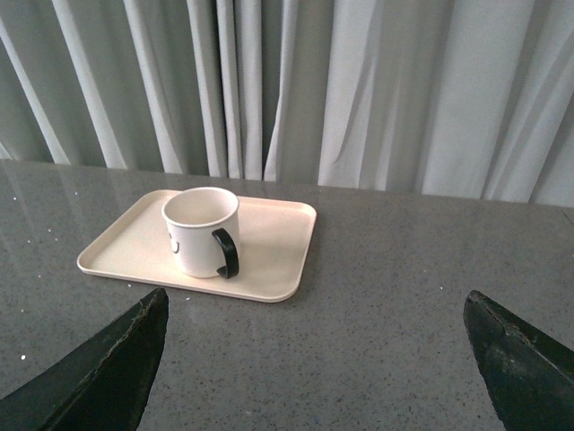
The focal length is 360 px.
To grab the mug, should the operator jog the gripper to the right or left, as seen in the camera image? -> Left.
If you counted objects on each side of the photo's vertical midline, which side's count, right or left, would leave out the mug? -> Right.
